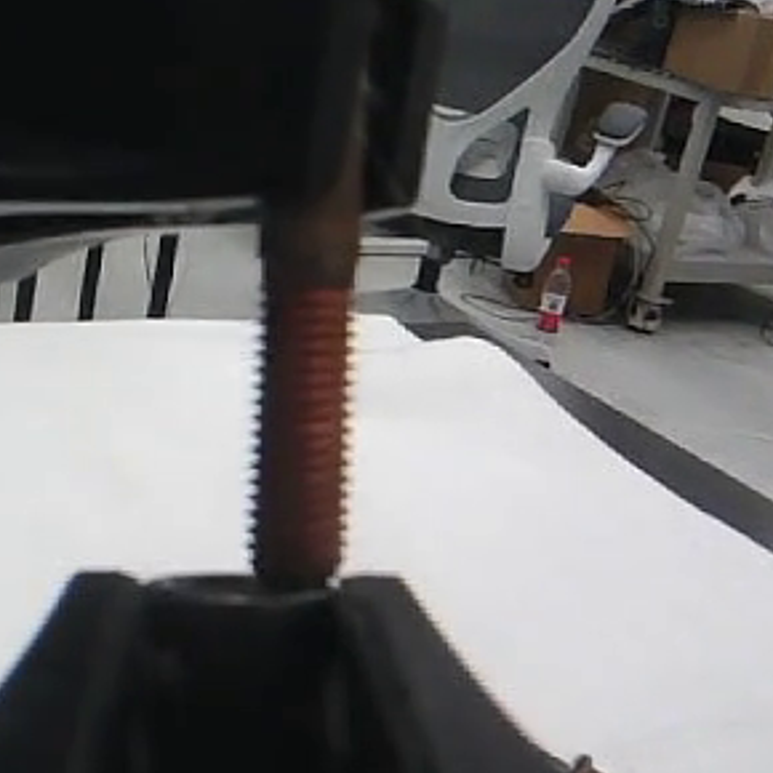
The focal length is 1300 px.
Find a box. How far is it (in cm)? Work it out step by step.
Pixel: (729, 51)
Edge pixels: (726, 90), (741, 12)
Span in the image = √((741 − 726)² + (90 − 12)²) = 79 px
Physical span ≈ 20.4 cm
Depth = focal length × physical span / span in the image = 1300 × 20.4 / 79 = 335.7 cm
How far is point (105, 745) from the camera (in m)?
0.089
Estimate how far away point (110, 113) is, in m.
0.115
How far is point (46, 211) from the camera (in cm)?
12.0
